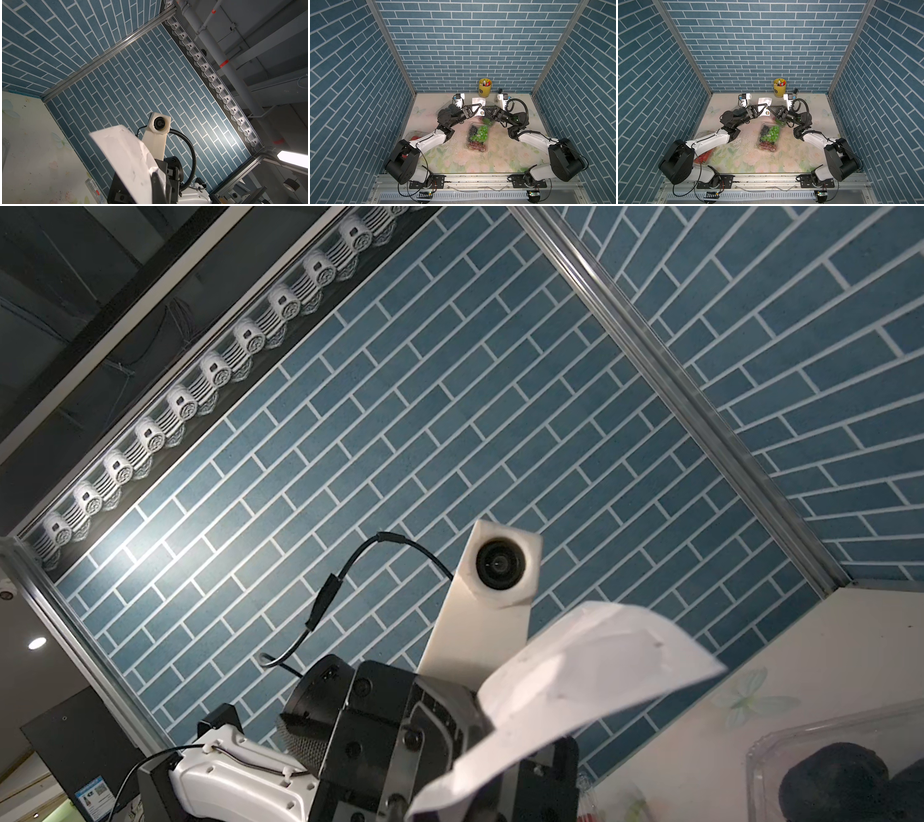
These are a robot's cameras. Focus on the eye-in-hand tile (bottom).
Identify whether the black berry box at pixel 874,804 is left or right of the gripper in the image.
right

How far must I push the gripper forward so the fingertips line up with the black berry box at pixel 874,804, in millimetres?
152

